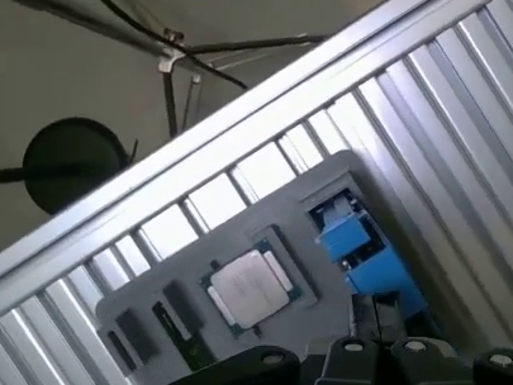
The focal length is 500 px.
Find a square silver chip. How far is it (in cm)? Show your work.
Pixel: (250, 289)
Edges: (220, 309), (282, 267)
Apparent size = √((282 - 220)² + (309 - 267)²) = 75 px
Real size ≈ 4.8 cm
Depth = focal length · real size / apparent size = 500 · 4.8 / 75 = 32.0 cm
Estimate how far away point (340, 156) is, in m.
0.331
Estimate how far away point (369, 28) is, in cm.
33.6
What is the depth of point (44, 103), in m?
1.153
